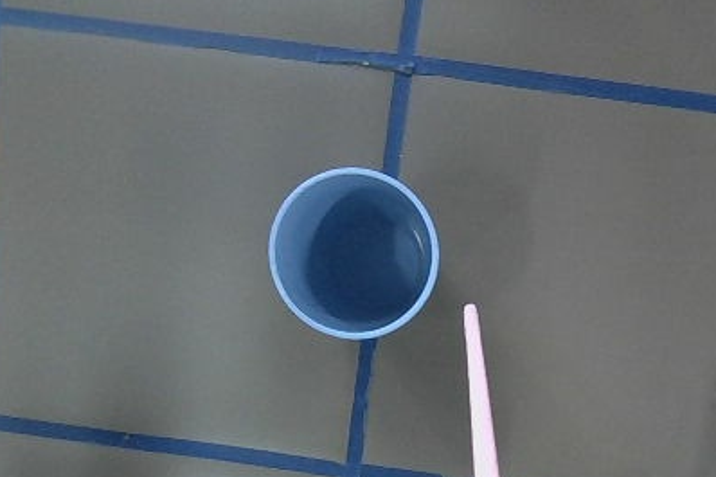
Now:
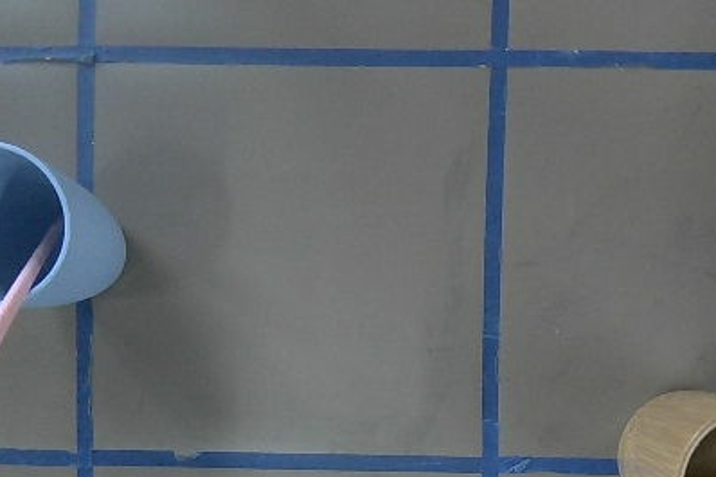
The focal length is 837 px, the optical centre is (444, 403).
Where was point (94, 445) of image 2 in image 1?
[363, 459]
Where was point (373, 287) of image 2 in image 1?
[666, 335]
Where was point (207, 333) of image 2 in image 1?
[491, 363]
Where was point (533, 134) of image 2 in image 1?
out of view
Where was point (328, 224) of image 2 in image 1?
[629, 267]
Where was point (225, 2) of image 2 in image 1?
[556, 28]
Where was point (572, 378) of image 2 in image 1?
out of view
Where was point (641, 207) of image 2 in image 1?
out of view
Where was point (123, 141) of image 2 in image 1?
[432, 159]
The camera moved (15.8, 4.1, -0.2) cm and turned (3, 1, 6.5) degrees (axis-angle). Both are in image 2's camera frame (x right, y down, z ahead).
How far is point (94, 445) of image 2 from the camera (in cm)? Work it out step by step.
In image 1: (363, 459)
Lens distortion: small
Corrected for the turn = (363, 459) rotated by (-3, -1, -6.5) degrees = (357, 513)
Shift in x = 357 - 94 = 263 px
Pixels from centre = 357 - 444 = -87 px
Depth = (focal length * move right - pixels from centre * move ahead) / shift = (837 * 15.8 - (-87) * (-0.2)) / 263 = (13224.6 - 17.4) / 263 = 13207.2 / 263 = 50.2 cm
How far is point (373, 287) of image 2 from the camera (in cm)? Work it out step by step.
In image 1: (666, 335)
Lens distortion: small
Corrected for the turn = (666, 335) rotated by (-3, -1, -6.5) degrees = (643, 355)
Shift in x = 643 - 373 = 270 px
Pixels from centre = 643 - 444 = 199 px
Depth = (focal length * move right - pixels from centre * move ahead) / shift = (837 * 15.8 - 199 * (-0.2)) / 270 = (13224.6 - (-39.8)) / 270 = 13264.4 / 270 = 49.1 cm
